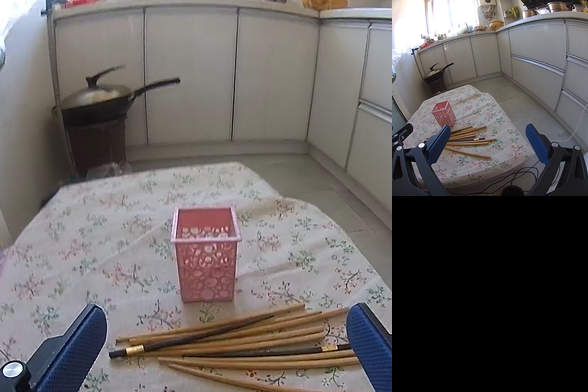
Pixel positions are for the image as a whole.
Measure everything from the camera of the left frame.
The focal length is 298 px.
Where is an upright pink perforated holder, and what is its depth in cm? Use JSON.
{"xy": [206, 260], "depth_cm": 33.5}
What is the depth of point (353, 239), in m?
0.938
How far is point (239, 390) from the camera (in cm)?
27.4
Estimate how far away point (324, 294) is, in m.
0.388
